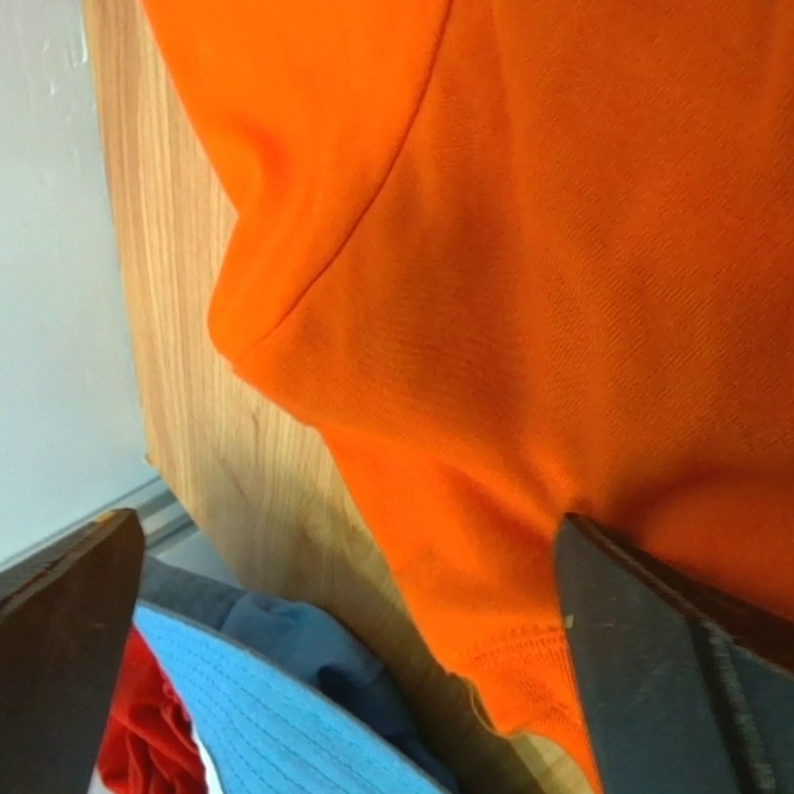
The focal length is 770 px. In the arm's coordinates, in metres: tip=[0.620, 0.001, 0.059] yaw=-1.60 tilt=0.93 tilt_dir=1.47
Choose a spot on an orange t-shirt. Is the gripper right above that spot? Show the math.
Orange t-shirt: at (661, 275)
Spot straight below the gripper: (439, 479)
Offset right in the picture ≈ 0.027 m
Offset up in the picture ≈ 0.063 m
Picture right, in the arm's axes = (cos(yaw), sin(yaw)) = (cos(-1.60), sin(-1.60)) = (-0.029, -1.000)
Picture up, in the arm's axes = (-sin(yaw), cos(yaw)) = (1.000, -0.029)
Move = offset right * picture right + offset up * picture up = 0.027 * (-0.029, -1.000) + 0.063 * (1.000, -0.029) = (0.062, -0.029) m
Target = tip + move = (0.620, 0.001) + (0.062, -0.029) = (0.682, -0.028) m
Length of the move = sqrt(0.062^2 + (-0.029)^2) = 0.068 m
Lined up (within 0.02 m)? 0.068 >= 0.02, so no
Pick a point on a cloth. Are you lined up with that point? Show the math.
Cloth: at (287, 628)
Spot straight below the gripper: (439, 479)
Offset right in the picture ≈ -0.062 m
Offset up in the picture ≈ -0.142 m
Picture right, in the arm's axes = (cos(yaw), sin(yaw)) = (cos(-1.60), sin(-1.60)) = (-0.029, -1.000)
Picture up, in the arm's axes = (-sin(yaw), cos(yaw)) = (1.000, -0.029)
Move = offset right * picture right + offset up * picture up = -0.062 * (-0.029, -1.000) + (-0.142) * (1.000, -0.029) = (-0.140, 0.066) m
Target = tip + move = (0.620, 0.001) + (-0.140, 0.066) = (0.480, 0.067) m
Length of the move = sqrt((-0.140)^2 + 0.066^2) = 0.155 m
Lined up (within 0.02 m)? 0.155 >= 0.02, so no
